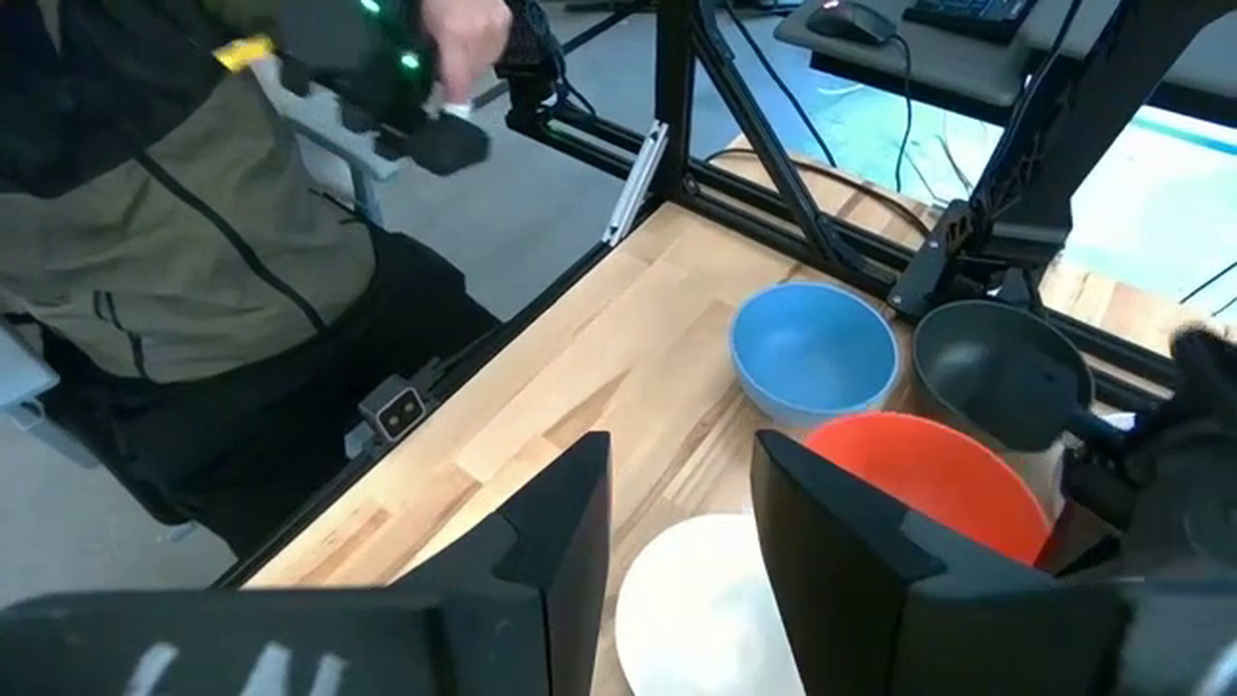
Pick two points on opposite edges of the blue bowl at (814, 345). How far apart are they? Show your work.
Physical span ≈ 14.3 cm
Edge pixels: (739, 373), (889, 327)
Span in the image = sqrt((889 - 739)^2 + (373 - 327)^2) = 157 px
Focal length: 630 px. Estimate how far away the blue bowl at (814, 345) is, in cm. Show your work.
Distance from the camera = focal length * physical span / span in the image = 630 * 14.3 / 157 = 57.4 cm
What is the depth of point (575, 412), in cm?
60.8
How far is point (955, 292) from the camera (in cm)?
63.6
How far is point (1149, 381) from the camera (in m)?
0.613
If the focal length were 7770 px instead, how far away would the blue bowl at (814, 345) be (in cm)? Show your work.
Distance from the camera = focal length * physical span / span in the image = 7770 * 14.3 / 157 = 707.7 cm
